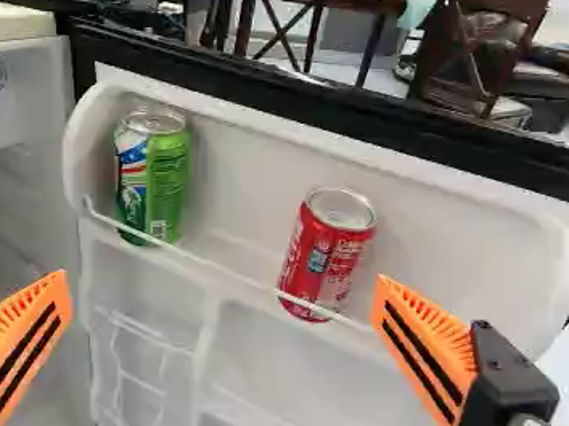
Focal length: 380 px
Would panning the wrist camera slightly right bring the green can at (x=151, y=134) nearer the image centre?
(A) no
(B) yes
A
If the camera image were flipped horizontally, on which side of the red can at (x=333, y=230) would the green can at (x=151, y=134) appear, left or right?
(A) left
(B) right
B
